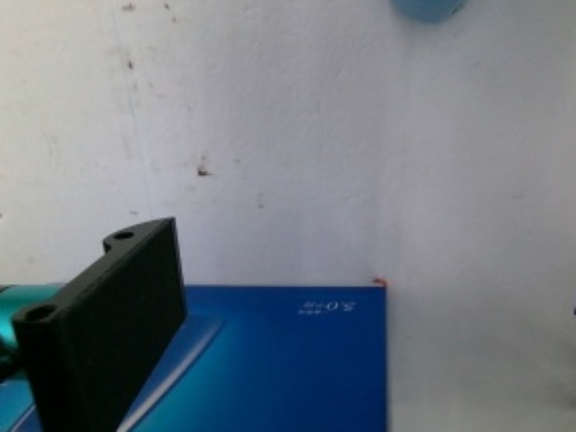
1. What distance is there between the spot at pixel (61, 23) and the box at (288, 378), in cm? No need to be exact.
25 cm.
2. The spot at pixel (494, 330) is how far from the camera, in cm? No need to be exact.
28 cm.
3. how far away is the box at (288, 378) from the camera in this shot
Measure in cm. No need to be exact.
21 cm.
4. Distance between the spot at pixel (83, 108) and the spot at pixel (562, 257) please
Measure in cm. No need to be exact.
32 cm.
